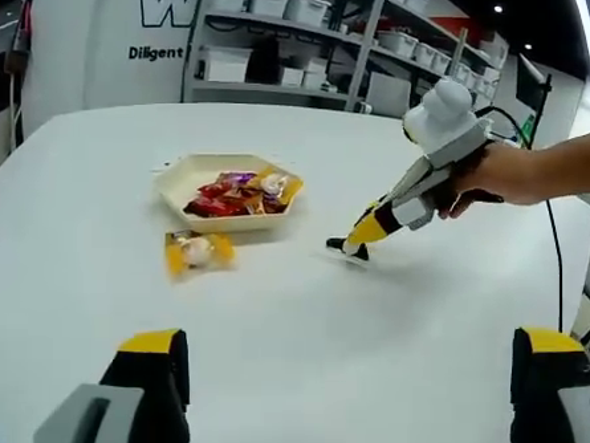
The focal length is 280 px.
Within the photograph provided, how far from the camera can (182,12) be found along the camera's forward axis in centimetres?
186.0

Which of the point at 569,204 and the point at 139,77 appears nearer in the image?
the point at 569,204

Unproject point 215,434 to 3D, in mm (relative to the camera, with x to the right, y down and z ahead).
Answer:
(-65, 146, 149)

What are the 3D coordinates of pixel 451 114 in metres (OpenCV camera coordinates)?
(0.141, -0.100, 0.216)

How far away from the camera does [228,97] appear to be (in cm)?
244.6

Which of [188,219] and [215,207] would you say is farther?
[215,207]

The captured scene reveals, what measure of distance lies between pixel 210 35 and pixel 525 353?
2839 mm

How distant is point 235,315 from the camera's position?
246mm

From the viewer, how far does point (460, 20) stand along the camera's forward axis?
9.803 feet

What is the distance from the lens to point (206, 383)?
18.3 cm

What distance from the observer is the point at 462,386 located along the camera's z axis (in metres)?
0.190

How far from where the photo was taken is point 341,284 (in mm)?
298

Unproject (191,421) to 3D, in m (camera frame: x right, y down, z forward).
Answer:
(-0.082, 0.140, 0.154)

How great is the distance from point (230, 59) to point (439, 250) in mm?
2193

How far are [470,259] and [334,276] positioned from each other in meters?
0.229

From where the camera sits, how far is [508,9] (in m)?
2.562

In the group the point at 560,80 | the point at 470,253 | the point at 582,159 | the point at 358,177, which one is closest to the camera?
the point at 582,159

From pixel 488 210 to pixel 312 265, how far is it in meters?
0.495

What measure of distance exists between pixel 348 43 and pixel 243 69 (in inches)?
43.88

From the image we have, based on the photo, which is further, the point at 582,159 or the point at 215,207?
the point at 215,207

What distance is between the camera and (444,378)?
198 millimetres

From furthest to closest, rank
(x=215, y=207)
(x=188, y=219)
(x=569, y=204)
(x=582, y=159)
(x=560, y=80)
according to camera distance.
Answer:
(x=560, y=80) → (x=569, y=204) → (x=215, y=207) → (x=188, y=219) → (x=582, y=159)

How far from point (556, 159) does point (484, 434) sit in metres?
0.262
